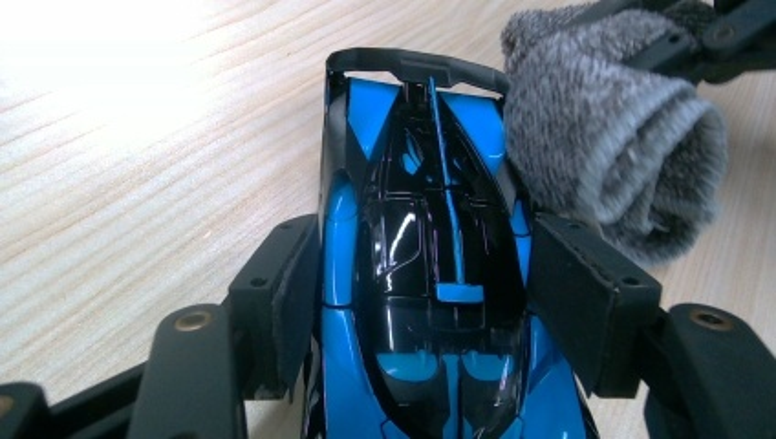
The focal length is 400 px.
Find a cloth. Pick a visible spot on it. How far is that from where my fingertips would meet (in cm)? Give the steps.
Where the fingertips would meet: pixel (422, 246), depth ~ 11.4 cm
Cloth: pixel (617, 136), depth ~ 10.0 cm
Forward = object depth - fingertip depth = 10.0 - 11.4 = -1.4 cm
Right of the fingertips ~ 4.8 cm
Down from the fingertips ~ -2.9 cm
Total distance = sqrt(forward**2 + right**2 + down**2) = sqrt((-1.4)**2 + 4.8**2 + (-2.9)**2) = 5.8 cm
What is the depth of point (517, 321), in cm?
8.6
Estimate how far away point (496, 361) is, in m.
0.081
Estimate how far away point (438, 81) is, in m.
0.124
